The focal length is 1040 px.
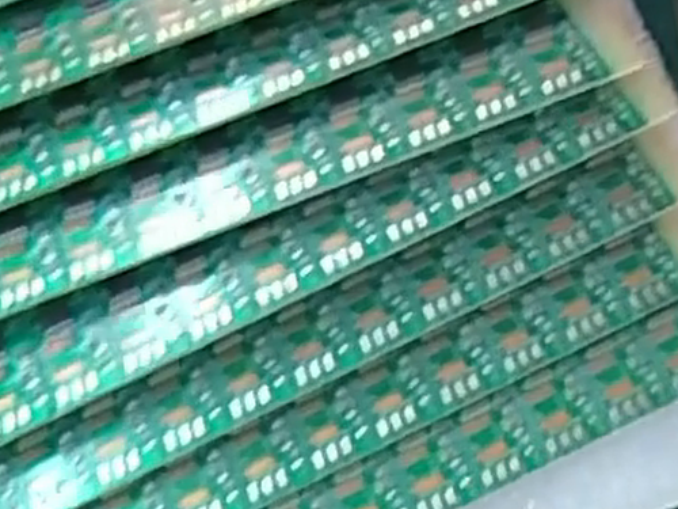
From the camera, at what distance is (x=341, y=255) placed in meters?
0.17

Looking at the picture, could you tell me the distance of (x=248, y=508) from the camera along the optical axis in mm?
170

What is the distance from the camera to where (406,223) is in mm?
173

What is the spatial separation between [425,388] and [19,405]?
67mm

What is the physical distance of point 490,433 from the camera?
17.6 cm

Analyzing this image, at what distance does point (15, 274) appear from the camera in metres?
0.17

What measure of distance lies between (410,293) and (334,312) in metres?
0.01

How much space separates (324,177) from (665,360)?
66mm

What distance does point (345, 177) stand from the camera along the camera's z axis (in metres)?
0.17

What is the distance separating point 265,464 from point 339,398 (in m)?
0.02

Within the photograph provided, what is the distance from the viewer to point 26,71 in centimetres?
17.7

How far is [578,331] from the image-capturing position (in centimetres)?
17.7

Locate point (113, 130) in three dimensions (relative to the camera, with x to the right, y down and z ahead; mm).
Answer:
(-38, -21, 177)

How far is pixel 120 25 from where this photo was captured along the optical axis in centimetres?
18.1

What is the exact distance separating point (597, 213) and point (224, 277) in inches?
2.55

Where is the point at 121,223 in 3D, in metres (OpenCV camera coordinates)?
(-0.036, -0.005, 0.173)

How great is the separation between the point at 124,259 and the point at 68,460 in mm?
35

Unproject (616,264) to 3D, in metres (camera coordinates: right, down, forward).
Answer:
(0.048, 0.002, 0.181)
